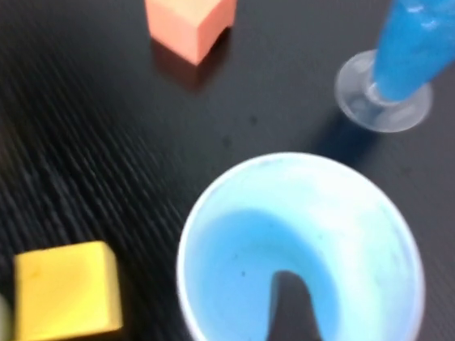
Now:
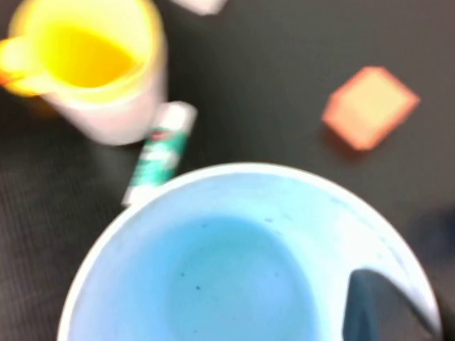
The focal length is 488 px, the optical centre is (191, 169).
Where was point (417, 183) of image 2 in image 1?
[263, 84]
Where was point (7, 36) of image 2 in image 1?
out of view
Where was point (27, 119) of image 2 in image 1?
out of view
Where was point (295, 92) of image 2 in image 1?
[100, 3]
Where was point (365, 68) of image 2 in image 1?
out of view
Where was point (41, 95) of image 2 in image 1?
out of view
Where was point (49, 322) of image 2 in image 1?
out of view
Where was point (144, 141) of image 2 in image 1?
out of view
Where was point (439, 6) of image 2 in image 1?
out of view
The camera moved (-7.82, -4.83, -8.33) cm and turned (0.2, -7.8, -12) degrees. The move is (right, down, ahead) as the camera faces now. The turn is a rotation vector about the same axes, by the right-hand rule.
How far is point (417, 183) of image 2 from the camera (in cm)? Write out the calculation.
Same point in image 1: (263, 84)
Lens distortion: small
Corrected for the turn = (263, 84) rotated by (-0.2, 7.8, 12) degrees = (349, 107)
Parallax in y = 107 − 183 = -76 px
Pixels from centre = 107 − 169 = -62 px
Depth = (focal length × move down − pixels from centre × move ahead) ÷ parallax = (488 × (-4.83) − (-62) × (-8.33)) ÷ (-76) = (-2357.04 − 516.46) ÷ (-76) = -2873.5 ÷ (-76) = 37.8 cm
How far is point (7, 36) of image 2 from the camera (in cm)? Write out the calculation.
Same point in image 1: out of view, so can't triangulate
Estimated depth ≈ 42.4 cm
